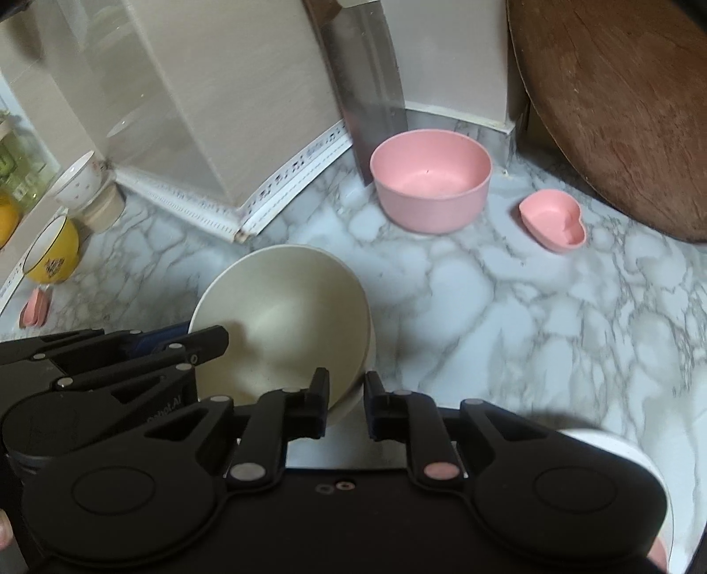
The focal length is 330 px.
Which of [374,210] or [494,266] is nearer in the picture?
[494,266]

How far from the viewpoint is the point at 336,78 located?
0.844 ft

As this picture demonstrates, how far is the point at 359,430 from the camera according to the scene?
0.220 metres

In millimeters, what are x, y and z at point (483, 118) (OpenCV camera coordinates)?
(149, -199, 297)

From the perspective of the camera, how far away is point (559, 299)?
0.236 meters

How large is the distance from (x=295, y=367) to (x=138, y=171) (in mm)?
387

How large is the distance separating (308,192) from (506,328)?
0.214 meters

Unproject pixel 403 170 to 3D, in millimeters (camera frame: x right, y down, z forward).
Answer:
(60, -136, 323)

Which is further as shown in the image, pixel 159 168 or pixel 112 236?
pixel 112 236

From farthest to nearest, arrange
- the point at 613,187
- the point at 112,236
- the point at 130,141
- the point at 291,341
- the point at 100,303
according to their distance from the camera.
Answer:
the point at 112,236, the point at 100,303, the point at 130,141, the point at 613,187, the point at 291,341

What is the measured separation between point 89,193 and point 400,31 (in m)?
0.513

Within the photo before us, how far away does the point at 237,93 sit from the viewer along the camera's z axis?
20.4cm

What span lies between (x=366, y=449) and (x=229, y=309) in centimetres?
13.1

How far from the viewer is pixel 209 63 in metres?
0.172

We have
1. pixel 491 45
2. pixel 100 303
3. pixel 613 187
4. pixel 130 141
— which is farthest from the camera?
pixel 100 303

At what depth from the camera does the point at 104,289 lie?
1.222 ft

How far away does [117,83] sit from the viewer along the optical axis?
0.186 metres

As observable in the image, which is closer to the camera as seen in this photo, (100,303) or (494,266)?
(494,266)

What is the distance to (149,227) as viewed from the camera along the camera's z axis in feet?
1.377

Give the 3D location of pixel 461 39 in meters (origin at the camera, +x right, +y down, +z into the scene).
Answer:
(0.113, -0.256, 0.233)

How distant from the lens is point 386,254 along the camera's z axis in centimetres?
29.7

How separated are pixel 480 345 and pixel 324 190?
0.209 m

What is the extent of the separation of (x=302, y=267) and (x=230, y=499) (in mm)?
151
